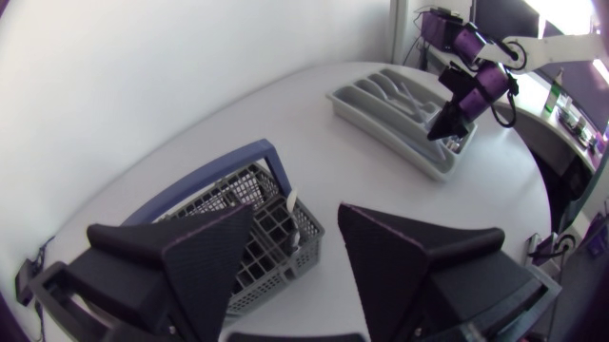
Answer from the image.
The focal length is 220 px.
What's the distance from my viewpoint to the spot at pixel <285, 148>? 48.8cm.
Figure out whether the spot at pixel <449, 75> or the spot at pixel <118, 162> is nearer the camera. The spot at pixel <449, 75>.
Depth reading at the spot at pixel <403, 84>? 59.5cm.
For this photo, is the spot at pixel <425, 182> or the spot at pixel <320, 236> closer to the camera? The spot at pixel <320, 236>.
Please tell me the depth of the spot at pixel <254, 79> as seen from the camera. 68.1cm.
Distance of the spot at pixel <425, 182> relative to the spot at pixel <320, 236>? 29.0cm.
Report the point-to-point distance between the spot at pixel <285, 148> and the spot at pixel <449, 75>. 36.8cm.
